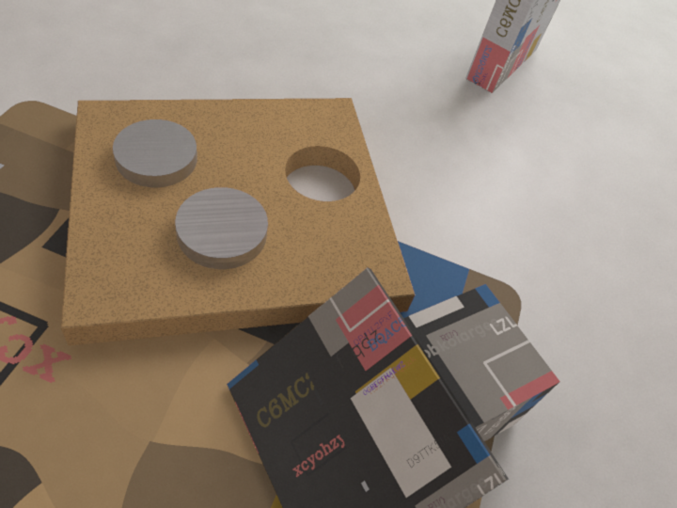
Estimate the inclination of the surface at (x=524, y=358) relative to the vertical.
90 deg
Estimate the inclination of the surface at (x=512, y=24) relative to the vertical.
0 deg
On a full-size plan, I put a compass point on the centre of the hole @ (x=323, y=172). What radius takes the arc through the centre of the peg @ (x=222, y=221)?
6.1 centimeters
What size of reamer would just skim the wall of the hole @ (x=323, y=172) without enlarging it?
3.7 centimeters
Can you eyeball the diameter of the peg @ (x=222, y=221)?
3.8 centimeters
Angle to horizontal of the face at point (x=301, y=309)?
88 deg
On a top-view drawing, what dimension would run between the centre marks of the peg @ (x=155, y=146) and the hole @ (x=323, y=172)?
7.8 centimeters
